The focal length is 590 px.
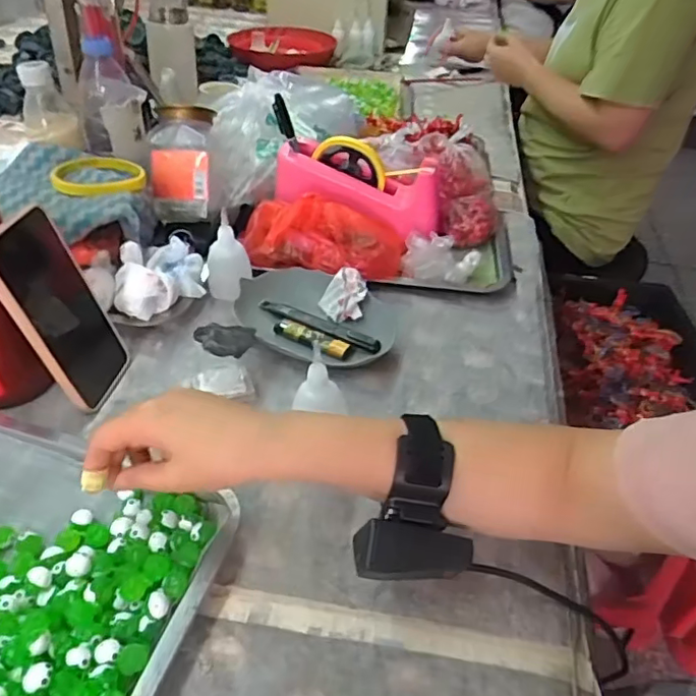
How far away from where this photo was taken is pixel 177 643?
0.345 meters

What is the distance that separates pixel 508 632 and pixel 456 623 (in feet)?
0.109

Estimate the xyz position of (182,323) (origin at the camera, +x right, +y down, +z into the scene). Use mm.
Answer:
(-165, -25, 589)

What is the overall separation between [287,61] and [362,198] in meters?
0.671

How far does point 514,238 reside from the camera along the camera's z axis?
2.414ft

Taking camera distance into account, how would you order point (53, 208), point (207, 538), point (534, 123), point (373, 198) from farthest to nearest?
point (534, 123) > point (373, 198) > point (53, 208) > point (207, 538)

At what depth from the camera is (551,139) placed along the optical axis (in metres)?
1.078

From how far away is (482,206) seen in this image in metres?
0.705

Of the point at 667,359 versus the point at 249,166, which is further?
the point at 667,359

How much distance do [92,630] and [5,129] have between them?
836 millimetres

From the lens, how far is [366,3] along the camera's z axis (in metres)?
1.350

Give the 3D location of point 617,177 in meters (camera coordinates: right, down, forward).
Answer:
(0.487, -0.309, 1.066)

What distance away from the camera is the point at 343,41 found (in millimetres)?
1272

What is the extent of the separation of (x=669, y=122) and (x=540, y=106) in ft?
0.708

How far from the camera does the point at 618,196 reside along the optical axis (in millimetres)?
1086

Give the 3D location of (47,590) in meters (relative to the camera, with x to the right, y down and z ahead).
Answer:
(-0.189, 0.152, 0.370)

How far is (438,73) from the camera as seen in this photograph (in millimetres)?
1248

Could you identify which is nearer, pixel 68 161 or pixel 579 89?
pixel 68 161

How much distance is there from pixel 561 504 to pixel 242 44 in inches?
49.67

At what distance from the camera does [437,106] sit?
114.6cm

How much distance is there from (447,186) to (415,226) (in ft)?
0.251

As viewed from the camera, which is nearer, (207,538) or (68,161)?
(207,538)

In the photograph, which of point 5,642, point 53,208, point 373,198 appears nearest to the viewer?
point 5,642
